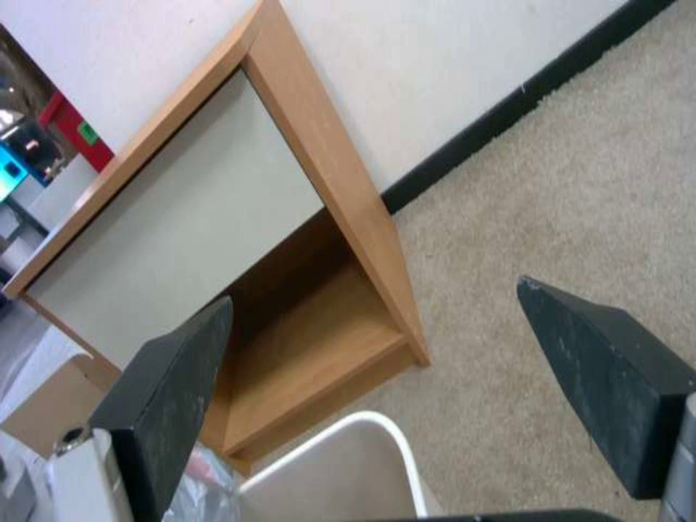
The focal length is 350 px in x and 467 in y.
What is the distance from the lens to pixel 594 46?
74.4cm

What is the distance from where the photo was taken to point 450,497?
446mm

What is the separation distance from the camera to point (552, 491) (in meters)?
0.39

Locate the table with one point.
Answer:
(311,145)

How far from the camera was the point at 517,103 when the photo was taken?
2.568 feet

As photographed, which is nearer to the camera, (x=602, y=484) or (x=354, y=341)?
(x=602, y=484)

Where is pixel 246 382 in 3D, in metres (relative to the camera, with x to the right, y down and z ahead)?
(-0.208, 0.183, 0.714)

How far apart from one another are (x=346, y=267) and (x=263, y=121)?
37.0 centimetres

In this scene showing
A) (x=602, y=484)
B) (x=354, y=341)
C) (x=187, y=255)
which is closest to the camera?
(x=602, y=484)

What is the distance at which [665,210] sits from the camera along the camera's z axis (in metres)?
0.49

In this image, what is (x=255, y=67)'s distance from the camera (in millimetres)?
363

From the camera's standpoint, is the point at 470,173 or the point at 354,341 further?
the point at 470,173

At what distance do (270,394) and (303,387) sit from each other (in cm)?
7.7

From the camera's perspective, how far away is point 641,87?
2.078ft

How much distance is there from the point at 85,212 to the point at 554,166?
2.404 feet

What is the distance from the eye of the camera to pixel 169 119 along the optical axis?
1.169 ft

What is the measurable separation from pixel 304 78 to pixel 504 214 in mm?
404

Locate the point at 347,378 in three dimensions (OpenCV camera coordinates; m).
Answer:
(-0.002, 0.144, 0.584)
